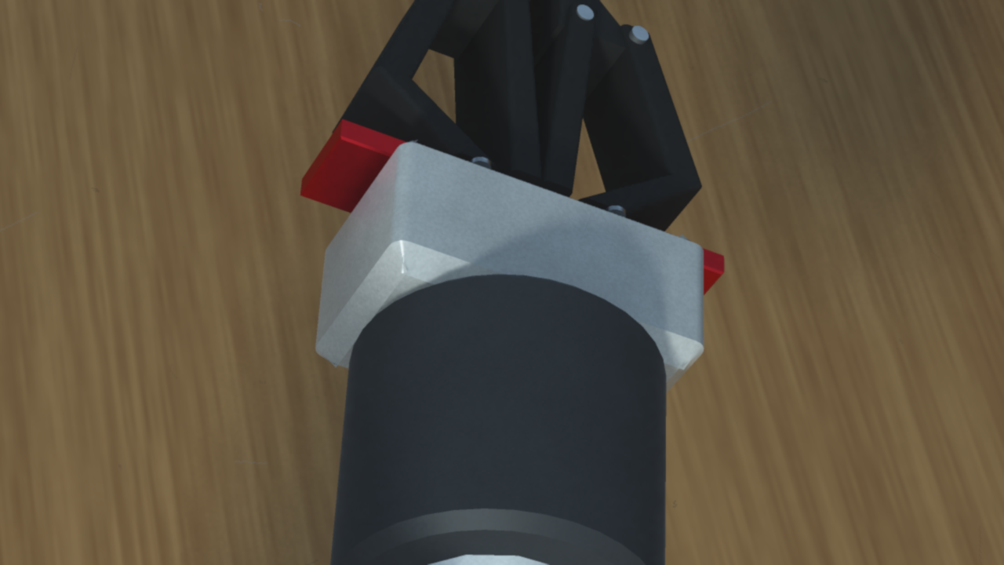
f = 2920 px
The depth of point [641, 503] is 0.60 m.
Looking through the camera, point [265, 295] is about 1.03 m away.
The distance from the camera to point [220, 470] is 0.99 m.
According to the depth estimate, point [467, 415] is 0.59 m from the camera.
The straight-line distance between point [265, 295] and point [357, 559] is 0.45 m.
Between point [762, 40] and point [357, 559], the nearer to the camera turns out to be point [357, 559].
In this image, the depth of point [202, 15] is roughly 1.11 m.
